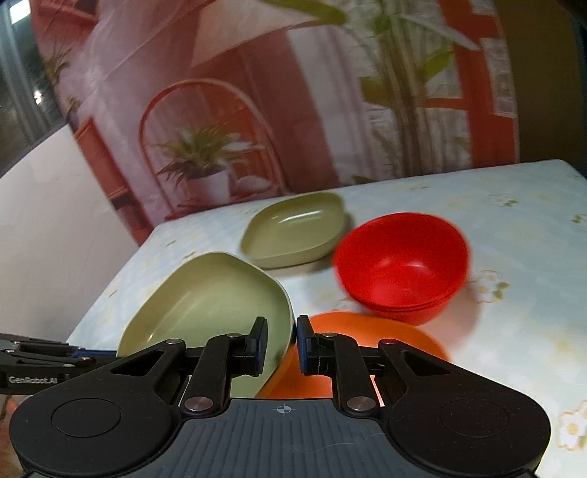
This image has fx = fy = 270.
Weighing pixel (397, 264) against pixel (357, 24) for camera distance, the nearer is pixel (397, 264).
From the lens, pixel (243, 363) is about 3.6 inches away.
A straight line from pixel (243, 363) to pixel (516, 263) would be 11.2 inches long.
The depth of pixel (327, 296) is 11.4 inches.
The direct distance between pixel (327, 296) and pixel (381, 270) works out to 2.5 inches.
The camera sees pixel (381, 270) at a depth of 10.5 inches.
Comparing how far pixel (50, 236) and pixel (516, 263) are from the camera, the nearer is pixel (516, 263).
